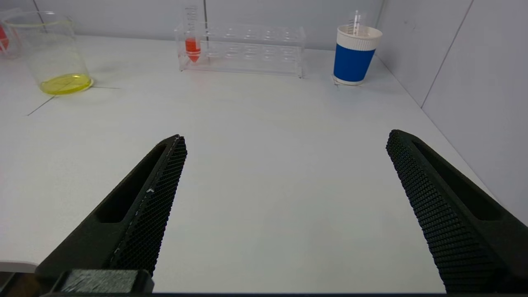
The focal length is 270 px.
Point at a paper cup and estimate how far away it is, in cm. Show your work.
Pixel: (356, 46)
Endpoints: (354, 85), (359, 36)
Size in the image = √((359 − 354)² + (85 − 36)²) = 49 px
Real size ≈ 8.8 cm
Depth = focal length × real size ÷ size in the image = 270 × 8.8 ÷ 49 = 48.5 cm
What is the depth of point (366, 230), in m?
0.253
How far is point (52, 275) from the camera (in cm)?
6.2
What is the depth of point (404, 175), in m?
0.110
